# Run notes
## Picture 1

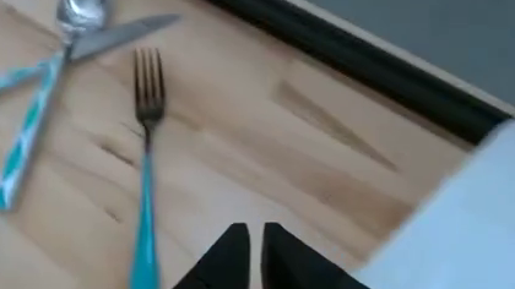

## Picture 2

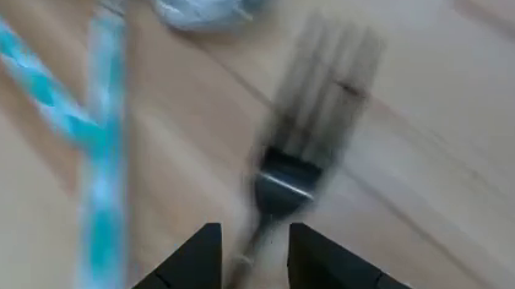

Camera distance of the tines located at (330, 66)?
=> 155 mm
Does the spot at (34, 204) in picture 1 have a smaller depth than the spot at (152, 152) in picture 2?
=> No
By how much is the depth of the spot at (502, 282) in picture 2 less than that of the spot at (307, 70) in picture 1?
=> 179 mm
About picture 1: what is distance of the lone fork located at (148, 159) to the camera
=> 267 mm
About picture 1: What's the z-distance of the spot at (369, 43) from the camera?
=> 299 mm
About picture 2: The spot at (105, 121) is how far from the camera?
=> 143 mm
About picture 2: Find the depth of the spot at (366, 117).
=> 147 mm
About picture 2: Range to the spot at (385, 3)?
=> 162 mm
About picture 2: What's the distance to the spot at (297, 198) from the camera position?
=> 135 mm
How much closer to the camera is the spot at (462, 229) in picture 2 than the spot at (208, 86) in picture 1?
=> 164 mm
